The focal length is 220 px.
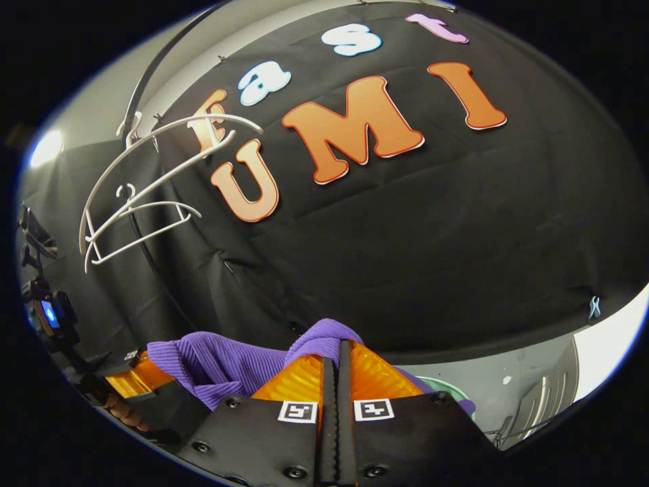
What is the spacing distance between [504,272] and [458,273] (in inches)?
7.45

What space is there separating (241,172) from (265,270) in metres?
0.492

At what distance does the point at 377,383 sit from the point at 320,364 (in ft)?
0.119

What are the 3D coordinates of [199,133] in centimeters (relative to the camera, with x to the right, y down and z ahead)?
(-59.3, -58.7, 76.4)

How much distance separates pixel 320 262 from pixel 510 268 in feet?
2.327

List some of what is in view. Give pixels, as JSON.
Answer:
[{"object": "hamper", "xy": [442, 387]}, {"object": "white hangers", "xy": [134, 196]}, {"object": "garment", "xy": [215, 365]}, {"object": "pale floor", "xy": [506, 385]}]

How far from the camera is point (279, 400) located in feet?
0.238

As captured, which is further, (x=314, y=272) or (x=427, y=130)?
(x=314, y=272)

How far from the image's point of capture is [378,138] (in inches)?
21.79

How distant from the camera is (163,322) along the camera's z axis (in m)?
0.809

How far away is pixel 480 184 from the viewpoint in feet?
1.627

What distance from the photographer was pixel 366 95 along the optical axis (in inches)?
19.82

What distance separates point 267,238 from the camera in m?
0.853

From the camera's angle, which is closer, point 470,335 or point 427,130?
point 427,130

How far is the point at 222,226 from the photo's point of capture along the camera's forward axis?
87.4 centimetres

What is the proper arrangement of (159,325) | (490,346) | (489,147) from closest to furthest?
(489,147), (490,346), (159,325)

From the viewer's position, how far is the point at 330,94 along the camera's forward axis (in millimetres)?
539

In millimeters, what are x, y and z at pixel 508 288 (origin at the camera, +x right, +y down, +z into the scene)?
(677, 183, 564)
